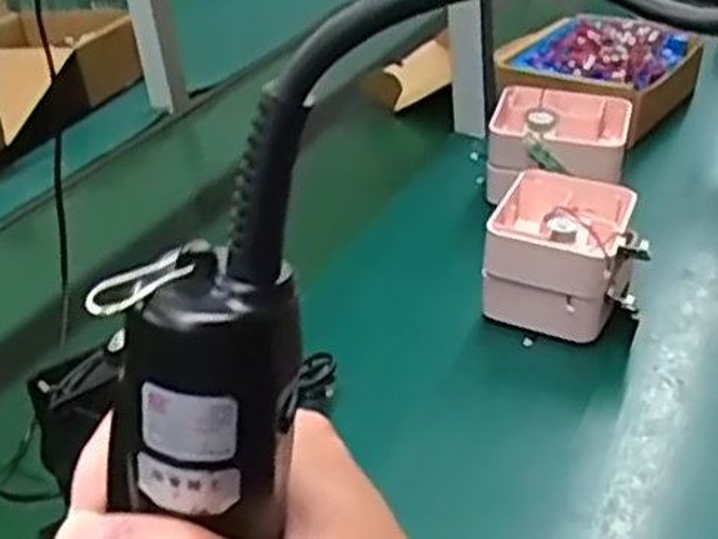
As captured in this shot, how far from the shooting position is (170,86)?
48.97 inches

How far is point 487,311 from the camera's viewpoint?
30.03 inches

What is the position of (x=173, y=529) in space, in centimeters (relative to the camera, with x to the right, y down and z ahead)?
(-4.1, 5.8, 20.8)

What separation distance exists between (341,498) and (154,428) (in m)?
0.063

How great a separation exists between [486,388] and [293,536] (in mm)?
506

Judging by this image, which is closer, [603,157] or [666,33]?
[603,157]

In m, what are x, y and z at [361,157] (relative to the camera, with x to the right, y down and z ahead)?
(0.004, -0.145, 1.218)

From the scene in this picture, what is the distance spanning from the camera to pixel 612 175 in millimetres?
884

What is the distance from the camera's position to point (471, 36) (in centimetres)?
100.3

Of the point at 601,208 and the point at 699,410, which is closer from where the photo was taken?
the point at 699,410

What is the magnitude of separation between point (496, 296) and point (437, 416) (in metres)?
0.106

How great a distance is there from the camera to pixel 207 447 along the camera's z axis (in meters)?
0.204

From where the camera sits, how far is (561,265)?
696 millimetres

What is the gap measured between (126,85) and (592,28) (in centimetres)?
62.0

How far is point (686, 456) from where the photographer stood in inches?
24.74

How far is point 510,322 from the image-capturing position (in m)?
0.755

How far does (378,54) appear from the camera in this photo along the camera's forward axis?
1.237 m

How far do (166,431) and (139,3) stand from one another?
109.0 cm

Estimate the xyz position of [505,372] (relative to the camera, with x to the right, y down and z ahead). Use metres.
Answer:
(0.114, 0.080, 0.727)

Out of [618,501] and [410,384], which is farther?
[410,384]

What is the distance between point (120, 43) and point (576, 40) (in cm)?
59.4

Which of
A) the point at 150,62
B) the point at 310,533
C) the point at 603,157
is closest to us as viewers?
the point at 310,533

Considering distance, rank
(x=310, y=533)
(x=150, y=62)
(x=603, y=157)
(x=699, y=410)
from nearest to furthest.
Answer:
(x=310, y=533)
(x=699, y=410)
(x=603, y=157)
(x=150, y=62)
